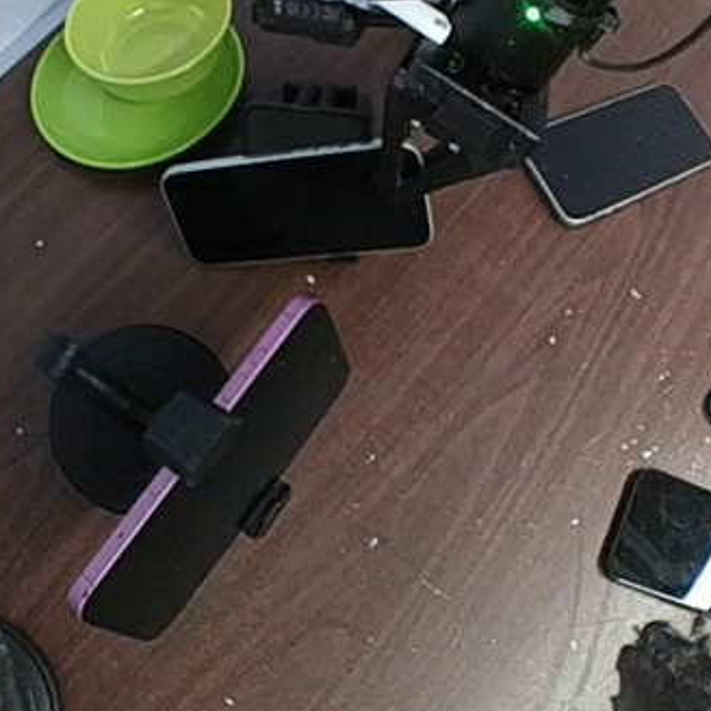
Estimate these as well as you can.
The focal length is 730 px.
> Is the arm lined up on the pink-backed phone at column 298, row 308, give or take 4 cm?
yep
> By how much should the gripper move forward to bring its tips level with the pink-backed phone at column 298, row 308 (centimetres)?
17.5 cm
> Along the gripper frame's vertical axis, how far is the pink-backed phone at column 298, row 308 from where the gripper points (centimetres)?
2.5 cm down
